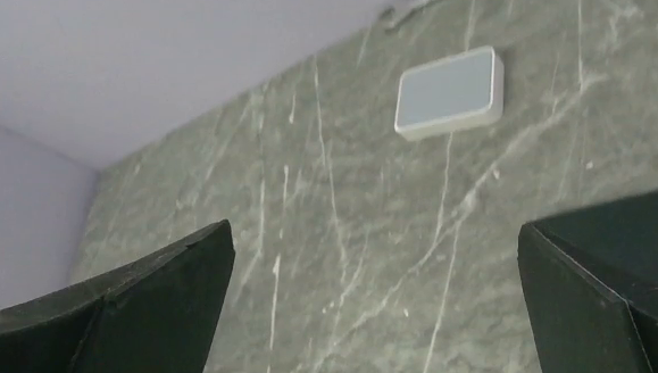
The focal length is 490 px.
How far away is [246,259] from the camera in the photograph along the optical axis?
0.589 metres

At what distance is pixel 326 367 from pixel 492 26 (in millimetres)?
361

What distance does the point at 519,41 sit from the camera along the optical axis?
44.0 cm

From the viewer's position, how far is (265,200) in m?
0.607

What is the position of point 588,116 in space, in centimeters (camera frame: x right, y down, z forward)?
(20.6, -5.6, 36.8)

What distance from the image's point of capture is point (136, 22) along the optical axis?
64.5 cm

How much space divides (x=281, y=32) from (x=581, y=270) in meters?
0.597

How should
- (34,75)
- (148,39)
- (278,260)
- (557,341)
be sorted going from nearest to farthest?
(557,341)
(278,260)
(148,39)
(34,75)

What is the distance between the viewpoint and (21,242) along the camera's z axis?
0.880 meters

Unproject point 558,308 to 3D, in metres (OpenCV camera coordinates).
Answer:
(0.052, 0.028, 0.107)

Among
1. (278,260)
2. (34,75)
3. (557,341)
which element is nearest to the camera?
(557,341)

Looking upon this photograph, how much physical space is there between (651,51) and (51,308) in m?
0.415

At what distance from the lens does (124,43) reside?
684 millimetres

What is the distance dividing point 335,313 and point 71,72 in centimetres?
54.2

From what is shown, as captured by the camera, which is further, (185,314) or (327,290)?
(327,290)

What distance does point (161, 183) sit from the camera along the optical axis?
79.8 cm

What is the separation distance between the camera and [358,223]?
0.491 meters

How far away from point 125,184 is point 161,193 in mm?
134

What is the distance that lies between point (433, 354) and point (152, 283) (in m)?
0.323

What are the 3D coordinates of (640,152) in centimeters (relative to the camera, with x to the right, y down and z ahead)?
(22.6, -2.4, 33.0)

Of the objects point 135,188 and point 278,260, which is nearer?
point 278,260

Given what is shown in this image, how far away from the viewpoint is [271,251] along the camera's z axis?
564mm

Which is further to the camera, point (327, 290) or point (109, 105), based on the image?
point (109, 105)
